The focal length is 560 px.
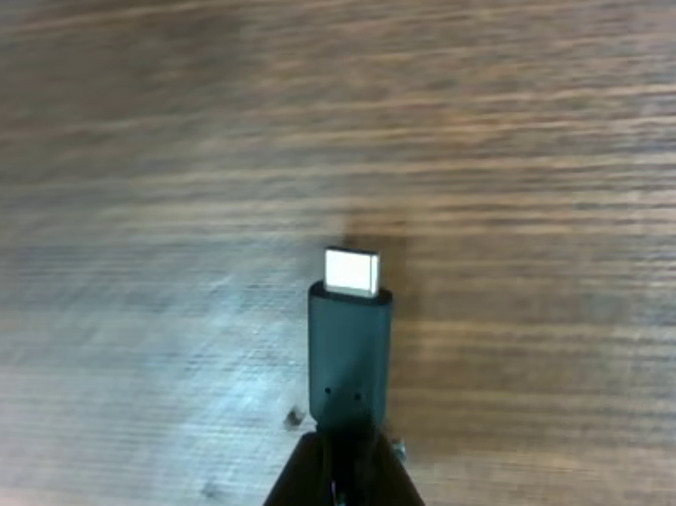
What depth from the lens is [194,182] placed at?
0.274 feet

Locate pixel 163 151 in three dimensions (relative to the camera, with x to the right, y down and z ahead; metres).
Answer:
(-0.026, -0.015, 0.082)

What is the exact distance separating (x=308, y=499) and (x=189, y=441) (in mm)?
42

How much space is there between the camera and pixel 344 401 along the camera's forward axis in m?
0.088

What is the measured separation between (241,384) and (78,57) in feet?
0.185

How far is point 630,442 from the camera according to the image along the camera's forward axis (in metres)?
0.085

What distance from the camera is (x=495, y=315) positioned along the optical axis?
0.268 ft

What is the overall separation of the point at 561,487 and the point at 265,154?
0.071 metres

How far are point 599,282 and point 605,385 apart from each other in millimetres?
17

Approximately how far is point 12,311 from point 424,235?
7.4cm

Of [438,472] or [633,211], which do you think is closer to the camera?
[633,211]

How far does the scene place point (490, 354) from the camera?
8.4 cm

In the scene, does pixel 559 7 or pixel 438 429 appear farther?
pixel 438 429

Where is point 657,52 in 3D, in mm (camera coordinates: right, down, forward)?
(38, -24, 65)

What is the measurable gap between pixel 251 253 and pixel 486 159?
37 millimetres

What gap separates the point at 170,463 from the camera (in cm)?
10.7

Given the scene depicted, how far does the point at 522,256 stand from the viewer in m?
0.078

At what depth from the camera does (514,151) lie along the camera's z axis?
72 mm

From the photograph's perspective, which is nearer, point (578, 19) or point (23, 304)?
point (578, 19)

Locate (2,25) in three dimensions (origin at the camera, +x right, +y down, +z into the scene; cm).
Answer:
(-4.8, -3.2, 8.0)

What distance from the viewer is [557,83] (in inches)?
2.69
